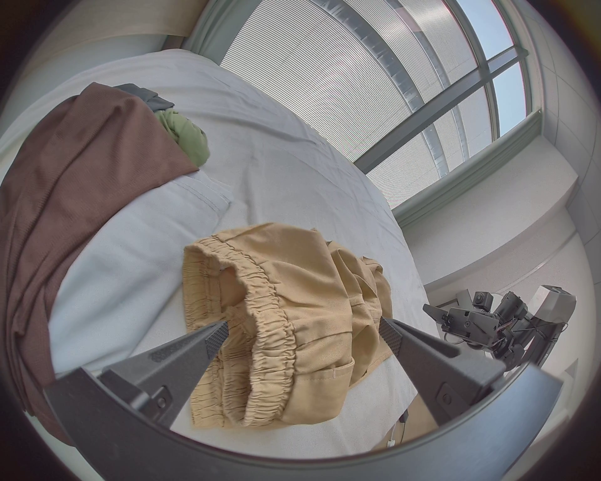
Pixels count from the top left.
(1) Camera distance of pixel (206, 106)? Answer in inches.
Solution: Estimated at 12.1 inches.
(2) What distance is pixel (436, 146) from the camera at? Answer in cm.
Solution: Somewhere near 110.9 centimetres.
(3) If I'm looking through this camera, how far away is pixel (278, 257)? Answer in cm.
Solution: Its depth is about 16.6 centimetres.
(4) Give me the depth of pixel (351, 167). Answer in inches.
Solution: Estimated at 41.8 inches.
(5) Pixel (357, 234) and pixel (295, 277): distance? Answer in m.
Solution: Estimated: 0.403 metres.
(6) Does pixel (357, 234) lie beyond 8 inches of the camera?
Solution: Yep
